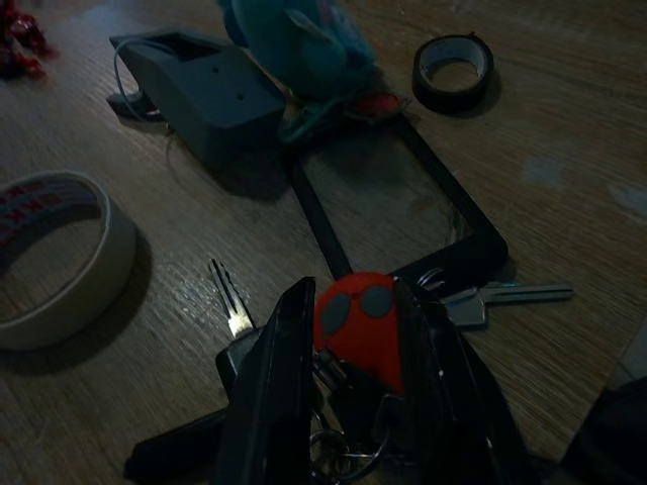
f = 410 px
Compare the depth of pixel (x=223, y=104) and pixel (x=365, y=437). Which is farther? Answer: pixel (x=223, y=104)
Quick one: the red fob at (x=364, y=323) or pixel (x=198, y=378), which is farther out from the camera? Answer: pixel (x=198, y=378)
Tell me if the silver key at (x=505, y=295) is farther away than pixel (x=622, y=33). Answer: no
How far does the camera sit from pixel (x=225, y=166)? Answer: 22 cm
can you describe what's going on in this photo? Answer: a dark gripper is reaching down over a bunch of keys on a wooden surface in dim light. around it there are a couple of rolls of tape, an empty rectangular frame, a grey plastic object and a plush-looking thing near the top.
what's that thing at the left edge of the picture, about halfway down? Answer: a roll of tape
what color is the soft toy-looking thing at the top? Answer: it's mostly light blue or teal.
